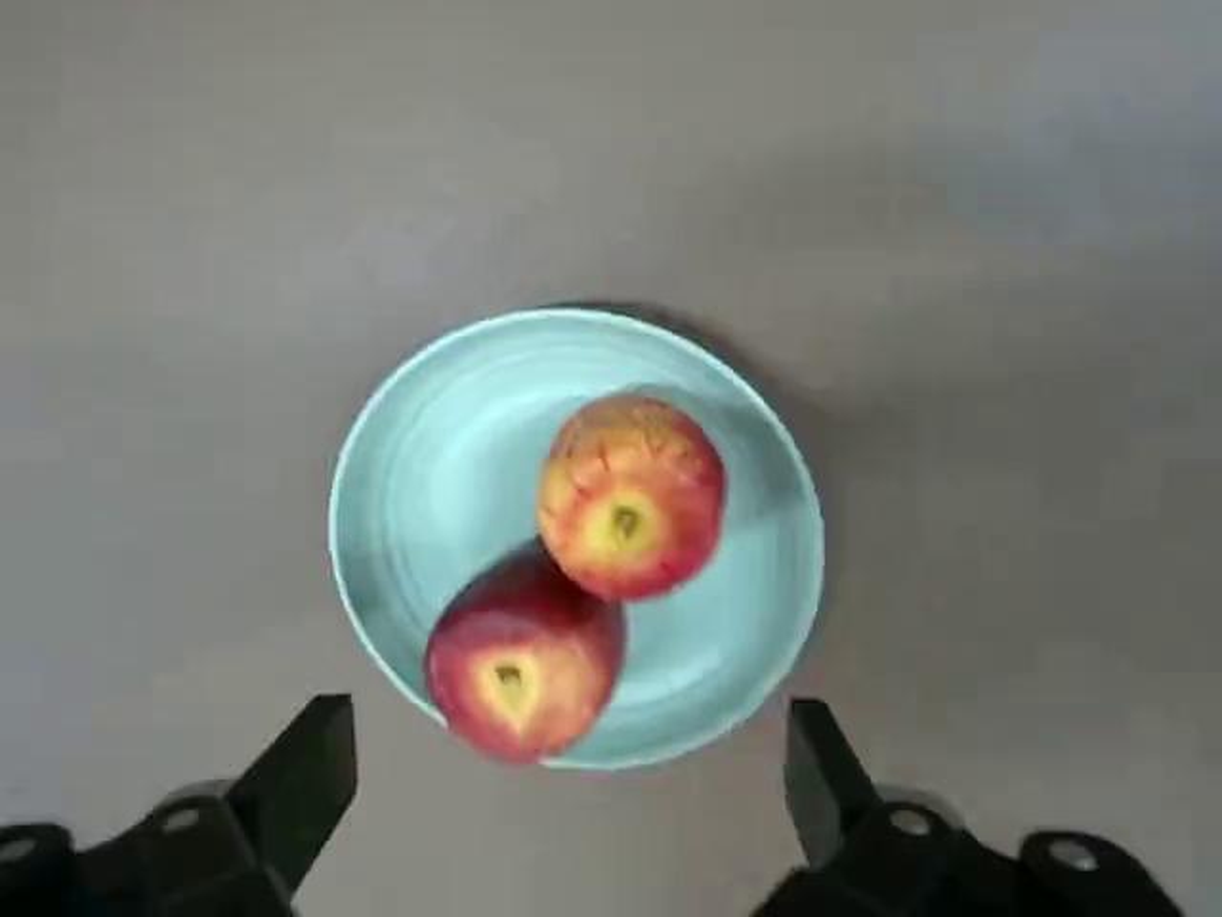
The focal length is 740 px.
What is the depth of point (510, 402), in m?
0.299
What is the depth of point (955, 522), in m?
0.306
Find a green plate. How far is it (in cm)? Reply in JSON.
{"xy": [443, 453], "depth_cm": 30.9}
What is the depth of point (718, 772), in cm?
35.5
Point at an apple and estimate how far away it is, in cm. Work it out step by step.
Pixel: (634, 472)
Opposite edges: (631, 394), (631, 598)
Size in the image = 598 − 394 = 204 px
Actual size ≈ 7.2 cm
Depth = focal length × actual size ÷ size in the image = 740 × 7.2 ÷ 204 = 26.1 cm
